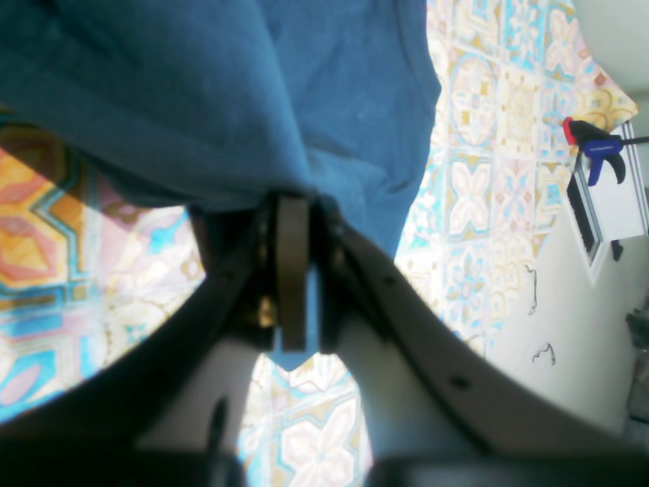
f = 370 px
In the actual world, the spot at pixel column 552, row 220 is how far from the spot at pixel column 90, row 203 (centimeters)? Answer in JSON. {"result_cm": 51.1}
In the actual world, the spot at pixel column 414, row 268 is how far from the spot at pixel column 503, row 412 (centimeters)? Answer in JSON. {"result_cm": 26.9}
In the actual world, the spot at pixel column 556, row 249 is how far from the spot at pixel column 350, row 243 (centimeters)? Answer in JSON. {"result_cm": 50.2}
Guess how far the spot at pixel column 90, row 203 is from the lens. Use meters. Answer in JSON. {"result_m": 0.163}
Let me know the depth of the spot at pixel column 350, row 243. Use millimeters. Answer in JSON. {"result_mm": 95}
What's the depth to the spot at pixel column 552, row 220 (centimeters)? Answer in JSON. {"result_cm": 48.6}
